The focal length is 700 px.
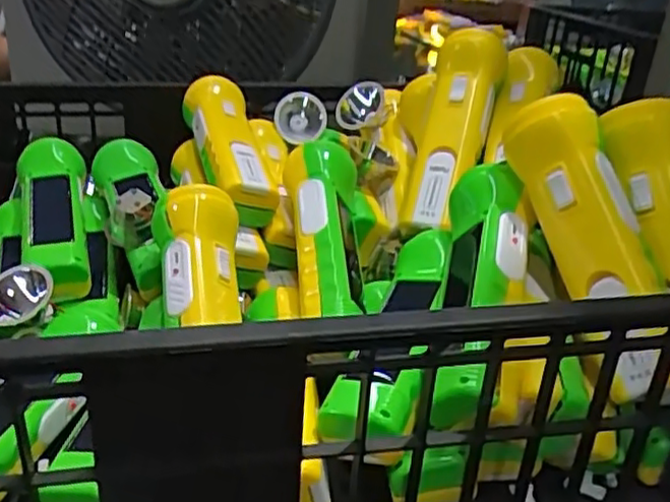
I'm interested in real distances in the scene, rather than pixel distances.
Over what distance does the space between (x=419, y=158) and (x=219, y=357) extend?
314 mm

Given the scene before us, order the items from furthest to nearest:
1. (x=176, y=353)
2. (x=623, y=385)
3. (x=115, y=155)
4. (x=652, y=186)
(x=115, y=155) > (x=652, y=186) > (x=623, y=385) > (x=176, y=353)

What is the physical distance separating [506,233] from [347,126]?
0.746ft

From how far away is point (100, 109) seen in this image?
59.8cm

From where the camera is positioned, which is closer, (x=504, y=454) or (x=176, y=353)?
(x=176, y=353)

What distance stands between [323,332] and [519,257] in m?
0.171

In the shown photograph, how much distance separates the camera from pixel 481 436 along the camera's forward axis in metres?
0.328

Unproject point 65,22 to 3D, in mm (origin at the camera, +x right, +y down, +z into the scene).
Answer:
(-273, -232, 696)

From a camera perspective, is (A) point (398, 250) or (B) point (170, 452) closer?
(B) point (170, 452)

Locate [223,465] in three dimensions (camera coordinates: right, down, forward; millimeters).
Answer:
(-49, 94, 307)

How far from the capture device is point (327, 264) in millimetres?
426

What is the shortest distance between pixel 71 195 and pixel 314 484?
303mm

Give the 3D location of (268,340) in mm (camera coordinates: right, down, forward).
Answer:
(-25, 34, 267)

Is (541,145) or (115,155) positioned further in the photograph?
(115,155)

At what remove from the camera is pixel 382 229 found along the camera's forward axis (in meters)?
0.506

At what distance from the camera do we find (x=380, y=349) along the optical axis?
0.290 meters

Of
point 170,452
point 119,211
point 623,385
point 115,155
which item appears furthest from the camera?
point 115,155

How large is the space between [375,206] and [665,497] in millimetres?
251

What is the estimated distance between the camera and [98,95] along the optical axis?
2.069 ft

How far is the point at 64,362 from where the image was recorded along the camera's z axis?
0.839 ft

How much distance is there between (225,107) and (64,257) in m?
0.180

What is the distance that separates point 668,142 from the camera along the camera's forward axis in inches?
16.20

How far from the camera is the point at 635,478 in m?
0.387
